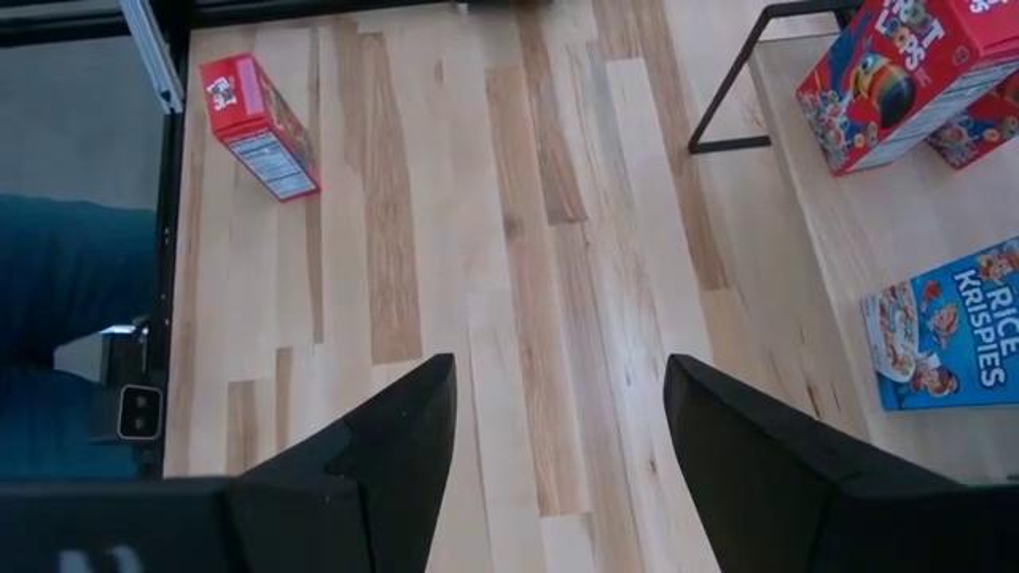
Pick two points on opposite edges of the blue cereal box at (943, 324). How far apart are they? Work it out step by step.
True size ≈ 7.2 cm
Endpoints: (940, 268), (949, 406)
Size in the image = sqrt((949 - 940)^2 + (406 - 268)^2) = 138 px
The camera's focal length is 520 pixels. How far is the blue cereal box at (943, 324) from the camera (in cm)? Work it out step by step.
Distance = focal length * true size / size in the image = 520 * 7.2 / 138 = 27.1 cm
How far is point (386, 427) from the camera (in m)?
0.071
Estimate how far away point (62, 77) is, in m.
1.411
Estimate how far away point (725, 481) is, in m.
0.081
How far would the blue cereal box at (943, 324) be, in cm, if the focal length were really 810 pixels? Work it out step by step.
Distance = focal length * true size / size in the image = 810 * 7.2 / 138 = 42.3 cm
